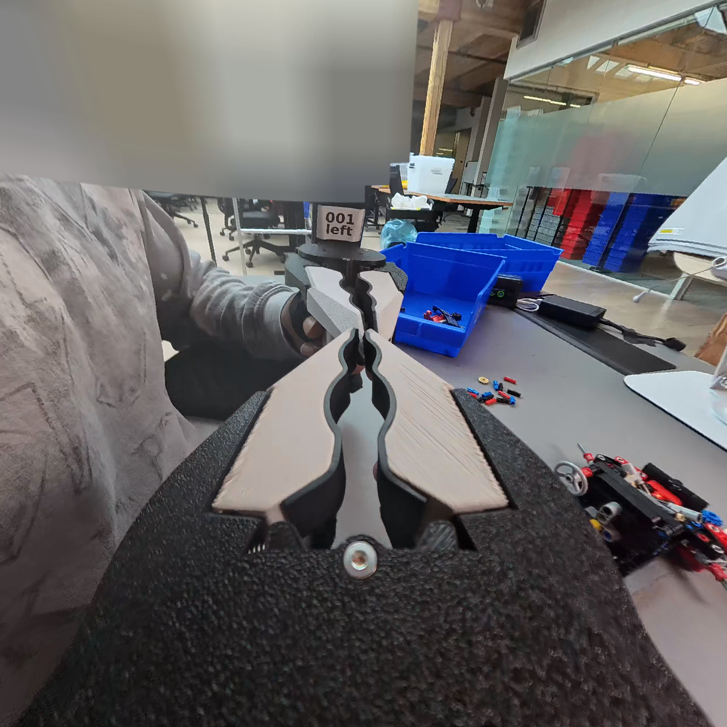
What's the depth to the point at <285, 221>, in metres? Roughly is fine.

3.10 m

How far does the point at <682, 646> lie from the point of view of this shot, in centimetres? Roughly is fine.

18 cm

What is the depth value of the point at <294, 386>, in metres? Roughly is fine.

0.10 m

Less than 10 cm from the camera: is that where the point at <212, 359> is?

no

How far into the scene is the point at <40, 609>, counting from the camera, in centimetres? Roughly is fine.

12 cm

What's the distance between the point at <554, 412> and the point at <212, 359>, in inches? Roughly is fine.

16 in

